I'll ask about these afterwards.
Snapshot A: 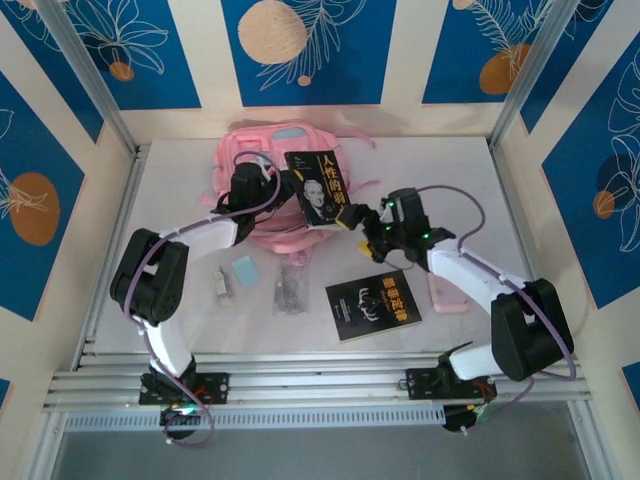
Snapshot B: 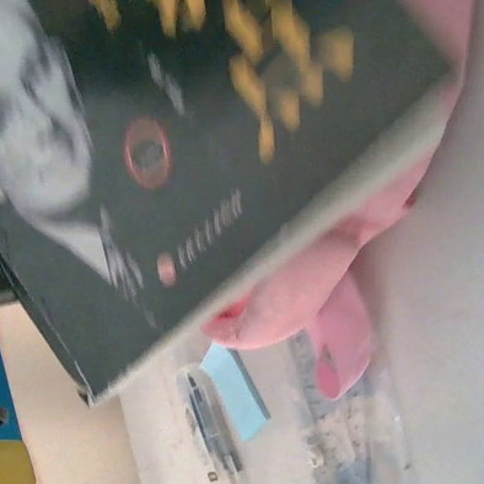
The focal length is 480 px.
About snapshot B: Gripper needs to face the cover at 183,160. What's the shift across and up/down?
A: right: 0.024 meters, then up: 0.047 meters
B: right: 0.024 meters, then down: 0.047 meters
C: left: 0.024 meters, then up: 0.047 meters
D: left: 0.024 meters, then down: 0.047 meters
C

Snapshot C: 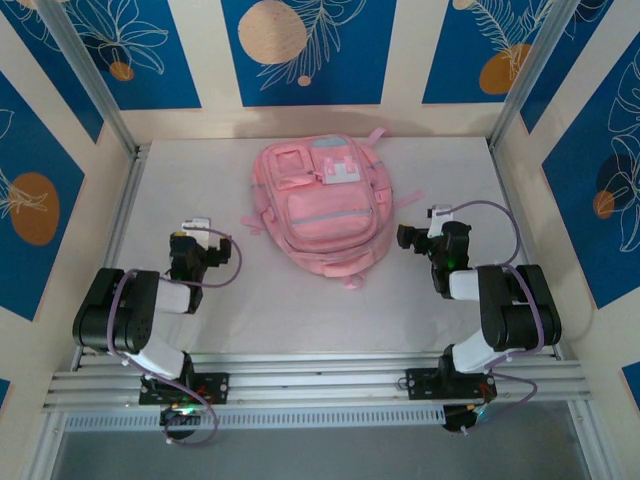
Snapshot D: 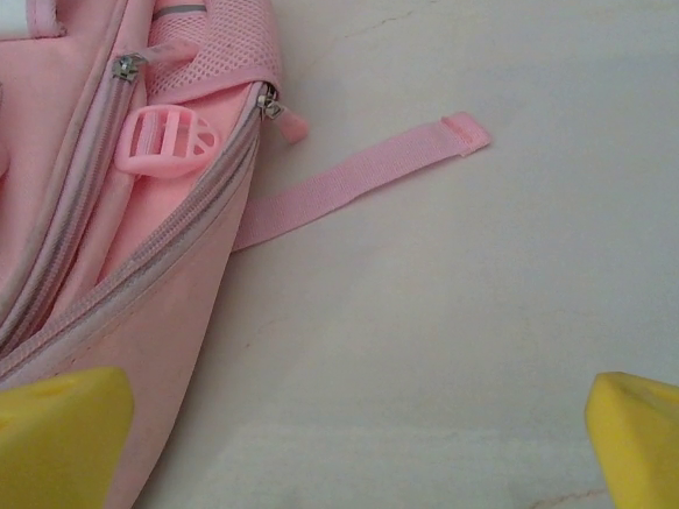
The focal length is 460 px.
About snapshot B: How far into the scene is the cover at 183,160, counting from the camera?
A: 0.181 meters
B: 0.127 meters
B

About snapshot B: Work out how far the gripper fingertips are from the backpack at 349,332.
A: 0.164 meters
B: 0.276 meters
A

